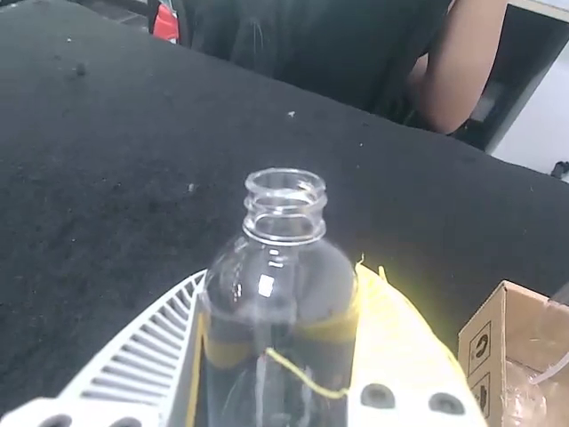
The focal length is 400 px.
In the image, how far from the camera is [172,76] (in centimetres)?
39.7

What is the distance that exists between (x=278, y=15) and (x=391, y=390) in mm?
542

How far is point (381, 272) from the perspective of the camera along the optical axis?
0.877ft

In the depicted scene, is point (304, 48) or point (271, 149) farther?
point (304, 48)

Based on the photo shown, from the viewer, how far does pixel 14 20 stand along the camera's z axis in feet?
1.389

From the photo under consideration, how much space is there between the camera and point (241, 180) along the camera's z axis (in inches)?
12.17

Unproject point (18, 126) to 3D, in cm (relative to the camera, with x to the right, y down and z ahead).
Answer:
(-19.3, -6.1, 30.5)

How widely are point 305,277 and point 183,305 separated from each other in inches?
1.29

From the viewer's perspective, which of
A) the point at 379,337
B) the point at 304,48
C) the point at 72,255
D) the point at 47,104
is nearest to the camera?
the point at 379,337

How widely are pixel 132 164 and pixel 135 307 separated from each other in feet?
0.401

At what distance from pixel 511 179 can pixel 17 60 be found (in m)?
0.468

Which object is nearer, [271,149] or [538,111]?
[271,149]

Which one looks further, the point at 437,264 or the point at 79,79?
the point at 79,79

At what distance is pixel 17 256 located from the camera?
0.227 meters

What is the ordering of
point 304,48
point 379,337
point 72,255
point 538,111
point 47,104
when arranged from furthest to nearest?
point 538,111 → point 304,48 → point 47,104 → point 72,255 → point 379,337

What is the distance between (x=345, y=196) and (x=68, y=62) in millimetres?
287

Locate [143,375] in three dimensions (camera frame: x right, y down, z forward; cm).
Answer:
(-2.7, 3.4, 8.3)

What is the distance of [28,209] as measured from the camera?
0.252m

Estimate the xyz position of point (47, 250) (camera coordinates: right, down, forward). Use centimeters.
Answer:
(-13.0, 2.4, 23.3)

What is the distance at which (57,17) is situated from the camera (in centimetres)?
44.5

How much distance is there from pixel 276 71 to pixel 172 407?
56.2 centimetres

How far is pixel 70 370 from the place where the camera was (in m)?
0.189

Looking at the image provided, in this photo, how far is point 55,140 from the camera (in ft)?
0.988
